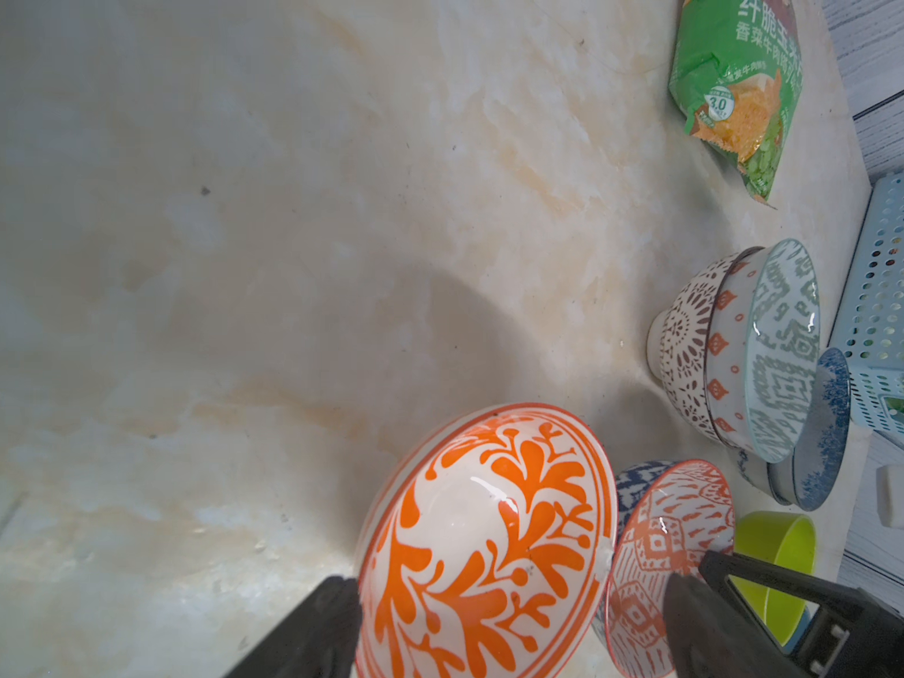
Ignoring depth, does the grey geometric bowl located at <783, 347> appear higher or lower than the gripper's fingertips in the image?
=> Higher
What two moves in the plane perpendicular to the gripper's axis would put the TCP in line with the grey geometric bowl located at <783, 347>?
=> 19.4 cm right, then 2.3 cm down
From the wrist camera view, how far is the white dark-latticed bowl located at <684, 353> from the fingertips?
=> Approx. 16.8 cm
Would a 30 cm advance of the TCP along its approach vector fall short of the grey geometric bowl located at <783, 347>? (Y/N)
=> N
